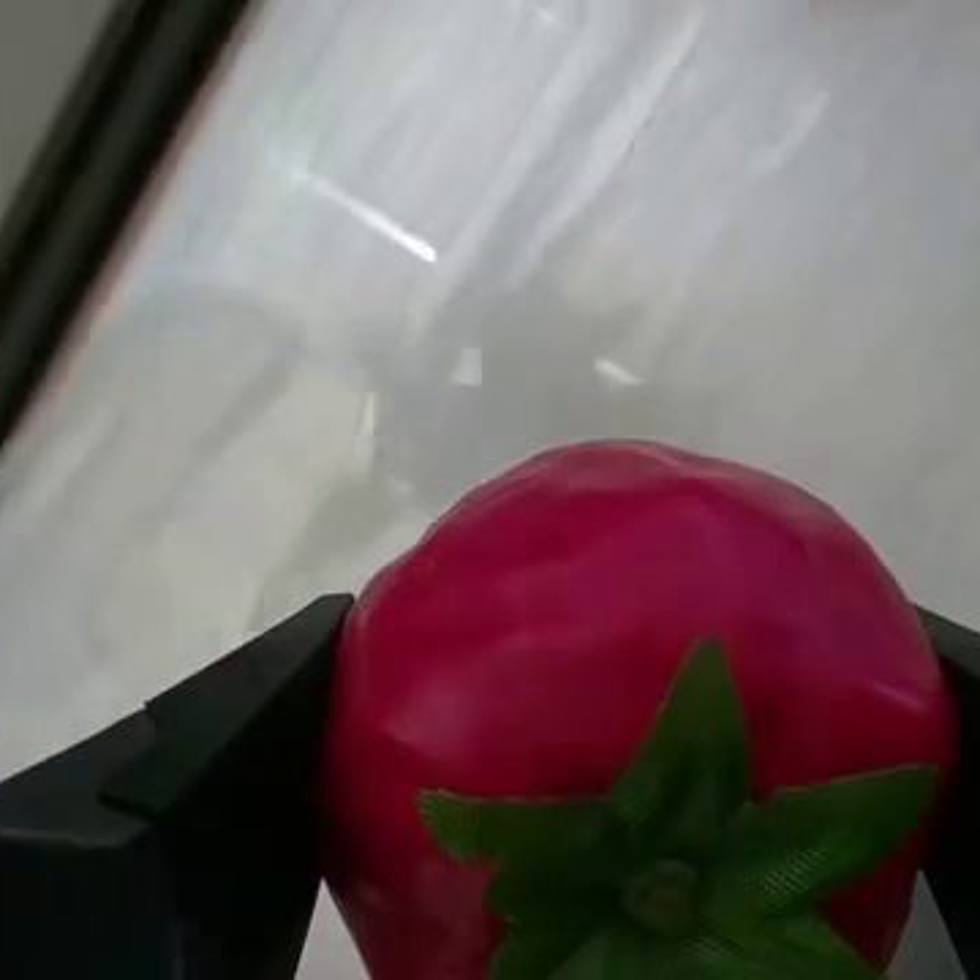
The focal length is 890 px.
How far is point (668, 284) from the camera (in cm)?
23.8
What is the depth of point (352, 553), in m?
0.251
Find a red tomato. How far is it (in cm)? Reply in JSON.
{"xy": [638, 692], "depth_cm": 6.9}
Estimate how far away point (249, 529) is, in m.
0.250
